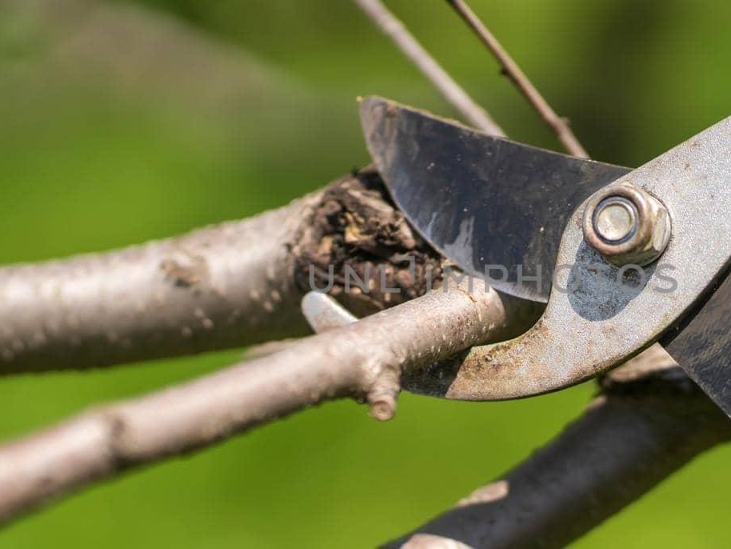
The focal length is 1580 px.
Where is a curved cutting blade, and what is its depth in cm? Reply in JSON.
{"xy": [481, 194], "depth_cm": 34.4}
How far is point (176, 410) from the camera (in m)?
0.26
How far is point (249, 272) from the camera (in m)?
0.36
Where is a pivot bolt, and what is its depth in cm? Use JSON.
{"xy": [626, 224], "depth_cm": 32.2}
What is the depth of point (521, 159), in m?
0.34
